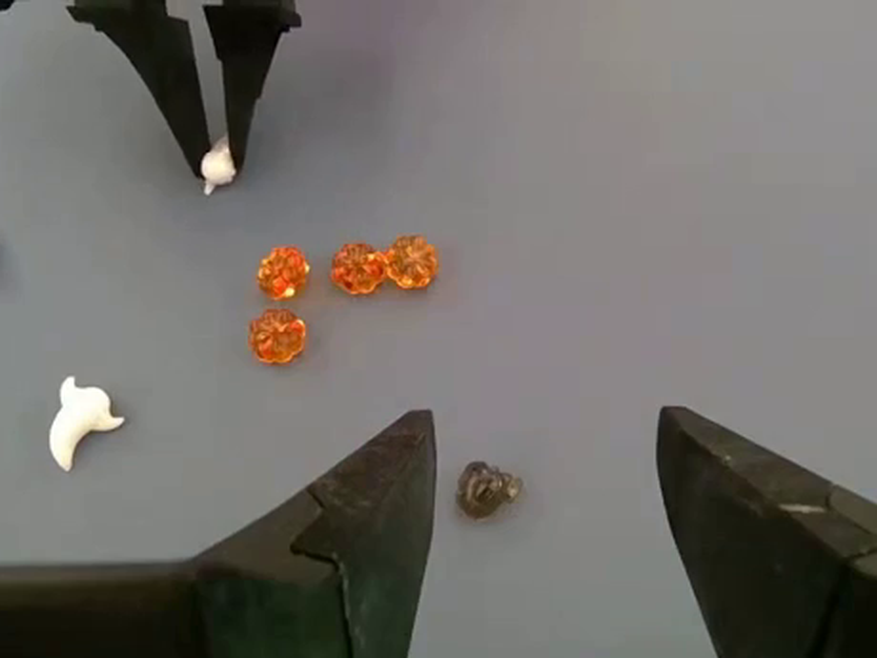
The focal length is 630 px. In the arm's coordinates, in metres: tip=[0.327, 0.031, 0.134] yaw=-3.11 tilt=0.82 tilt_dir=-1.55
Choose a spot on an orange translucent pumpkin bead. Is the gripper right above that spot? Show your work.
Orange translucent pumpkin bead: at (279, 327)
Spot straight below the gripper: (511, 557)
Gap right in the image ≈ -0.094 m
Gap up in the image ≈ 0.088 m
Image right, in the arm's axes = (cos(yaw), sin(yaw)) = (cos(-3.11), sin(-3.11)) = (-1.000, -0.032)
Image up, in the arm's axes = (-sin(yaw), cos(yaw)) = (0.032, -1.000)
Move = gap right × image right + gap up × image up = -0.094 × (-1.000, -0.032) + 0.088 × (0.032, -1.000) = (0.097, -0.085) m
Target = tip + move = (0.327, 0.031) + (0.097, -0.085) = (0.424, -0.054) m
Distance to move = √(0.097² + (-0.085)²) = 0.129 m
Lined up (within 0.02 m)? 0.129 ≥ 0.02, so no
